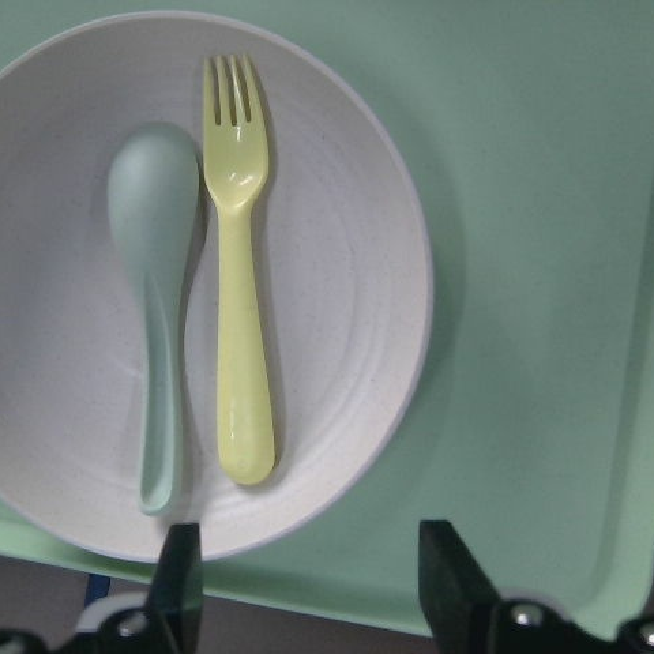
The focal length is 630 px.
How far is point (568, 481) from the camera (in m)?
0.236
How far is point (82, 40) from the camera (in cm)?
22.7
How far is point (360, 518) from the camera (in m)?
0.248
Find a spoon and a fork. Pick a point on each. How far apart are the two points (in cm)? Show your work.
Spoon: at (154, 169), depth ≈ 23.8 cm
Fork: at (236, 139), depth ≈ 23.8 cm
Offset across the image ≈ 3.3 cm
Depth offset = 23.8 − 23.8 = 0.0 cm
Straight-line distance = √(offset across the image² + depth offset²) = √(3.3² + 0.0²) = 3.3 cm
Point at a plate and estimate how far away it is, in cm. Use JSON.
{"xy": [27, 334], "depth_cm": 25.9}
